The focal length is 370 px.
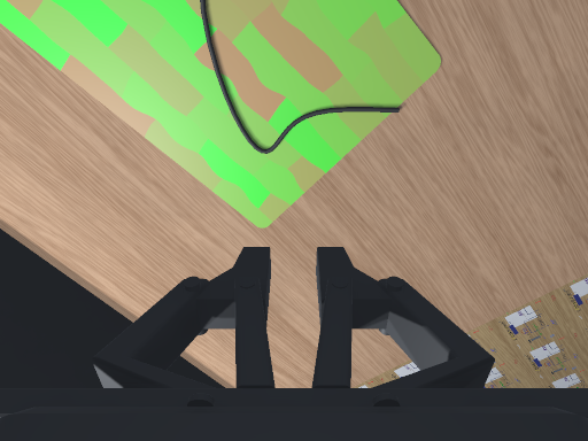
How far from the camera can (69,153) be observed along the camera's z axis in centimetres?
40.9

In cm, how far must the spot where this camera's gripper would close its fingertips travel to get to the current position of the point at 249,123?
29.4

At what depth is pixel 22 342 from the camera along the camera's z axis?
496 mm

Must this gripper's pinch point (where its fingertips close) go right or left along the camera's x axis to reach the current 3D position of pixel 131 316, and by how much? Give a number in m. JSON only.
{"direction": "left", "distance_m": 0.235}

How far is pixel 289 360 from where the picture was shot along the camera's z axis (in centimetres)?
57.5

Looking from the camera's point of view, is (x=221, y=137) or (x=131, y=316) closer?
(x=221, y=137)

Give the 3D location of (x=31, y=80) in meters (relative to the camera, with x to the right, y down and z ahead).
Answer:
(-0.265, -0.141, 0.371)

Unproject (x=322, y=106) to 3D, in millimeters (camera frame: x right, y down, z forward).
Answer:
(29, -118, 379)

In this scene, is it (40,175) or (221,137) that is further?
(40,175)

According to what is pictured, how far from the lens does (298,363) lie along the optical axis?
579mm

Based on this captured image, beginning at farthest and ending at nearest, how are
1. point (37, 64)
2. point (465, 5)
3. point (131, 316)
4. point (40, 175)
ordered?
point (131, 316) → point (40, 175) → point (37, 64) → point (465, 5)

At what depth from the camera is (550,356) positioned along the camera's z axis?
5.701 ft

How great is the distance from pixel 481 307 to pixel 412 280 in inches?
4.51

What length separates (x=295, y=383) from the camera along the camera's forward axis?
60.3 cm

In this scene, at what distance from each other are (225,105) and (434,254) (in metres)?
0.314

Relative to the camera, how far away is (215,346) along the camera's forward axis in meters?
0.561

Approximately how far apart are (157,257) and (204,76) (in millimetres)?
240

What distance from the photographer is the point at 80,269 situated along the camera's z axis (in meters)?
0.489

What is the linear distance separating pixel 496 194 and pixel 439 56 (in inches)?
6.97

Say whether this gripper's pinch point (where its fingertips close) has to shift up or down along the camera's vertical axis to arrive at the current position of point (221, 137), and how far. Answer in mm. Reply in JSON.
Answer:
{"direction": "up", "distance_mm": 103}

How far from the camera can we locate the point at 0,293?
509 millimetres

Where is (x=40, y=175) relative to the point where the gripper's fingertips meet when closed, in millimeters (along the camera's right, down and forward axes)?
(-291, -66, 299)

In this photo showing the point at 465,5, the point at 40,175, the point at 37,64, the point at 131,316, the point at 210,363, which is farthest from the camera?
the point at 210,363

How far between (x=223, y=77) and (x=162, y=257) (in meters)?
0.244

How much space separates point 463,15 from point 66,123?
412mm

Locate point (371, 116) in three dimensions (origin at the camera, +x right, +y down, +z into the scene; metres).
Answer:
(0.081, -0.109, 0.384)
